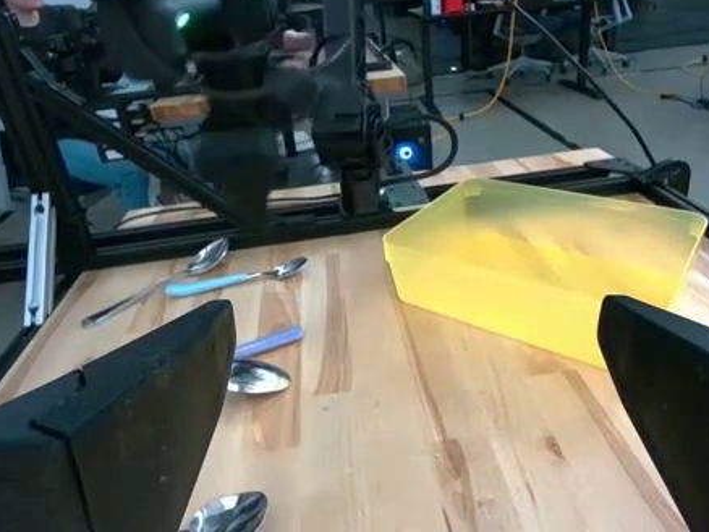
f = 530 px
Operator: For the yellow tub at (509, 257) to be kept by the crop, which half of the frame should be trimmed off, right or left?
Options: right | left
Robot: left
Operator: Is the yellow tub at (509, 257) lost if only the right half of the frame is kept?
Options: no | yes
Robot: no
